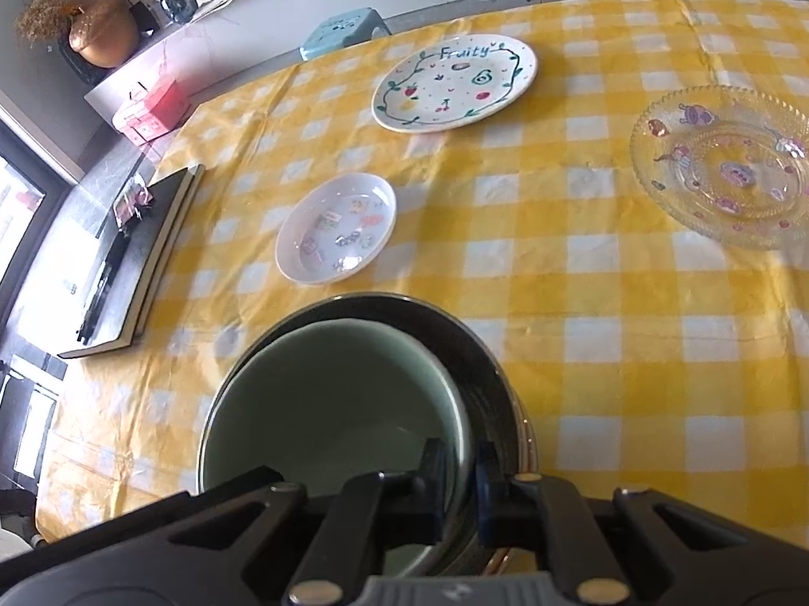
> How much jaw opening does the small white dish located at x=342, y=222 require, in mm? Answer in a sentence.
The span of the small white dish located at x=342, y=222 from edge to edge is 98 mm.
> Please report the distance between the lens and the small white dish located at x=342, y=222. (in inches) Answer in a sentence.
From where the picture was taken, the small white dish located at x=342, y=222 is about 13.6 in away.
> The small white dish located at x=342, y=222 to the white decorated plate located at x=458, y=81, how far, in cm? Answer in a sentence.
From the small white dish located at x=342, y=222 to the white decorated plate located at x=458, y=81 it is 16.4 cm.
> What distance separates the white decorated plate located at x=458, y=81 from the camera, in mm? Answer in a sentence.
The white decorated plate located at x=458, y=81 is at a depth of 381 mm.
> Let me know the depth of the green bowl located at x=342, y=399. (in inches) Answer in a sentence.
Relative to the camera, the green bowl located at x=342, y=399 sits at a depth of 6.6 in.
